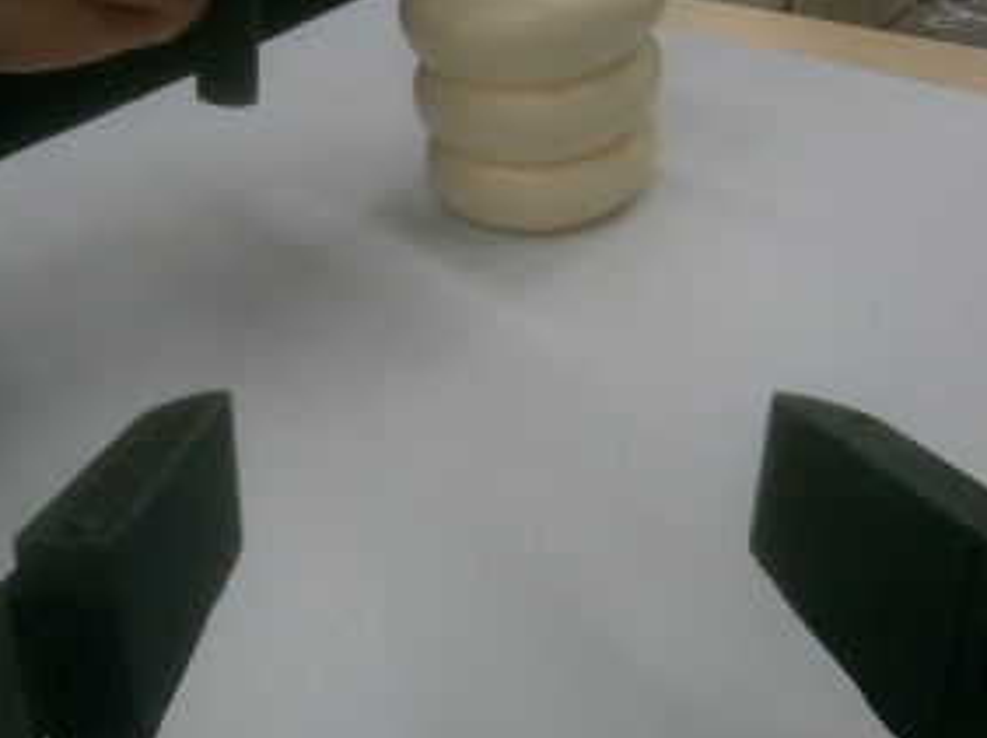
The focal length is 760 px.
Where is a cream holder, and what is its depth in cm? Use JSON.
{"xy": [533, 43], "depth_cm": 26.5}
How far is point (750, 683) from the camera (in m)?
0.182
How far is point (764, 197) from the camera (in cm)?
32.1
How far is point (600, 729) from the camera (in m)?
0.181
